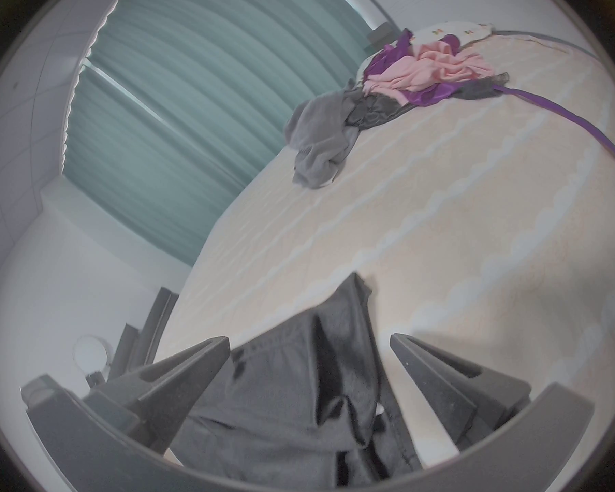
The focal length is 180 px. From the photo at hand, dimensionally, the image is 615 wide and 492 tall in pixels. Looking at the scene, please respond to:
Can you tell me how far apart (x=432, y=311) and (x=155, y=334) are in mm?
2524

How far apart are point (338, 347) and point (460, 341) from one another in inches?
3.35

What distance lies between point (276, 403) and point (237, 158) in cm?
173.5

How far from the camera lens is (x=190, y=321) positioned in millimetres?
468

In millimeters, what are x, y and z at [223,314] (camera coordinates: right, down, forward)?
(-163, 132, 312)

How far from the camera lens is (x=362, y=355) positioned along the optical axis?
0.110 m

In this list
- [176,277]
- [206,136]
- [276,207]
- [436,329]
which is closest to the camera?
[436,329]

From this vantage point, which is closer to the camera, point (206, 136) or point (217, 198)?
point (206, 136)

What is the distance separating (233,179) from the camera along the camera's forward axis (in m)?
1.589

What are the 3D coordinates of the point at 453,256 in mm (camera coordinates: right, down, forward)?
(104, 7, 105)

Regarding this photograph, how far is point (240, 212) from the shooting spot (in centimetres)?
77.9

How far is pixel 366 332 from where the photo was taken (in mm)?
118

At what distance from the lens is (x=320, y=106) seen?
11.89 inches

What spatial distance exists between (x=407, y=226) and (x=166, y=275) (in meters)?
2.810

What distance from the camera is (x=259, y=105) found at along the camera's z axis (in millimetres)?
1175

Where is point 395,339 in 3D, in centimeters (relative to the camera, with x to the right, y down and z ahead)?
(4.8, 5.1, 8.3)

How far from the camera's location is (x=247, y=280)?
31.2 centimetres

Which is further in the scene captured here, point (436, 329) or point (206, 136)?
point (206, 136)

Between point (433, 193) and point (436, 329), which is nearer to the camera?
point (436, 329)

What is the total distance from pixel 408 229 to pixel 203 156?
185.0 centimetres

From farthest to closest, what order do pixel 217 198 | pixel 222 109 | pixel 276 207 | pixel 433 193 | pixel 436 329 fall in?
pixel 217 198, pixel 222 109, pixel 276 207, pixel 433 193, pixel 436 329

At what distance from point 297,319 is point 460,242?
0.159 meters

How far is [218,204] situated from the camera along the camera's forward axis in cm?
176.6
